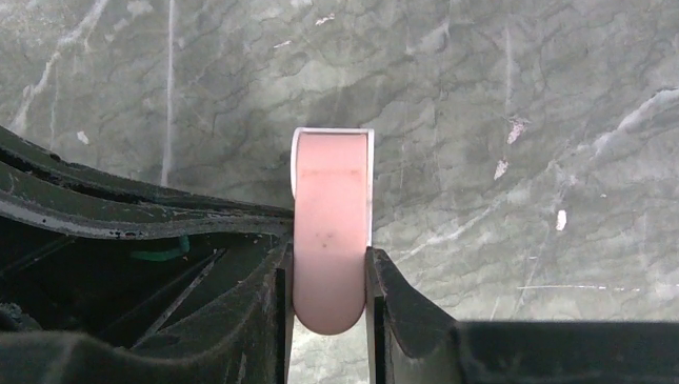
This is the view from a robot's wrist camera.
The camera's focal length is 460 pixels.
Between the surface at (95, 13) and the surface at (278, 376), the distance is 144 millimetres.
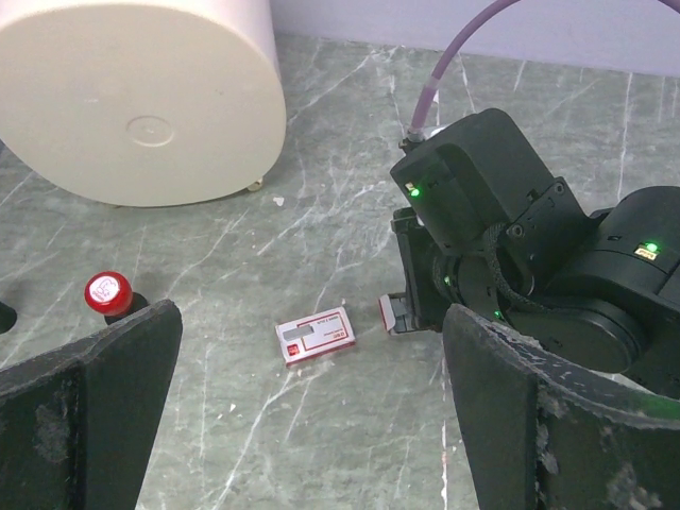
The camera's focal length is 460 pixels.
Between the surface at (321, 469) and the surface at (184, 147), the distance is 304 millimetres.
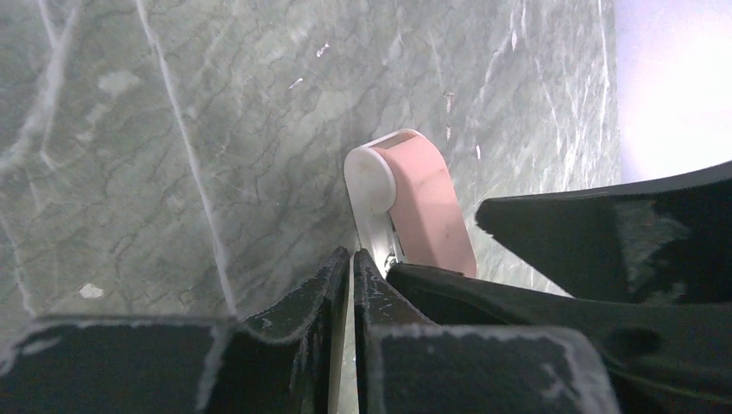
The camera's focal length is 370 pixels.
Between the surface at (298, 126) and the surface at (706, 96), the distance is 469 millimetres.
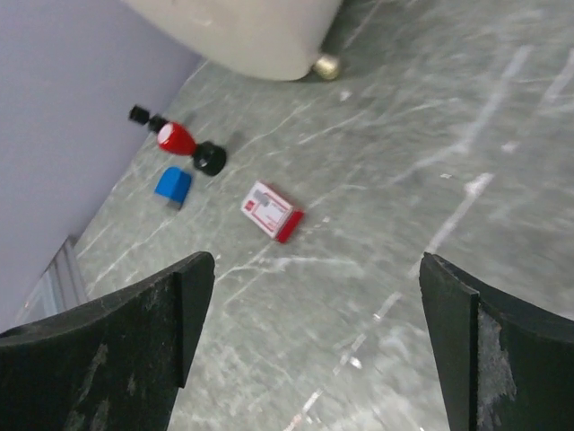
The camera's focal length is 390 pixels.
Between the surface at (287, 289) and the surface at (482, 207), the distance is 187 millimetres.
